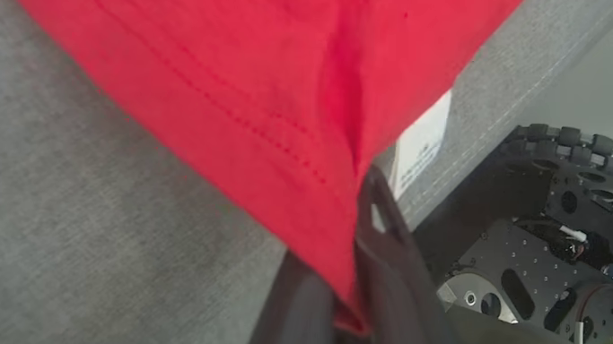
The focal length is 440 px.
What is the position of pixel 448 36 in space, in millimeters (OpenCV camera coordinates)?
(50, -48, 148)

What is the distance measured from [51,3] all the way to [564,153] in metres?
0.455

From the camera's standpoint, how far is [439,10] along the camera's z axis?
14.6cm

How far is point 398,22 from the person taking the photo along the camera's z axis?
13.8 cm

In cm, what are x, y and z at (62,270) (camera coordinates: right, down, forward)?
(-6.0, 2.5, 11.8)

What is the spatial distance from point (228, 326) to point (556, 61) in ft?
0.586

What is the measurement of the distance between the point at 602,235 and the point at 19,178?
503 mm

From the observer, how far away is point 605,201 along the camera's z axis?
0.462 m

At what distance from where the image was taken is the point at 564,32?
0.629ft

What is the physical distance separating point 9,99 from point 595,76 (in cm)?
82.8

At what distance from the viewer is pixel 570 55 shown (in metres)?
0.195

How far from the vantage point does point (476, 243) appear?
14.79 inches

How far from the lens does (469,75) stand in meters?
0.168

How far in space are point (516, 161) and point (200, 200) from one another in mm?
390

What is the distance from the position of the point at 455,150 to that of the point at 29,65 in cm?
14.0

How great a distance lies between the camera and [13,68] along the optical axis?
0.360 feet

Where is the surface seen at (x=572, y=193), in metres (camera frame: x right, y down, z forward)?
(0.271, 0.022, 0.421)

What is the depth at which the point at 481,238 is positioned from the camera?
38.0 centimetres
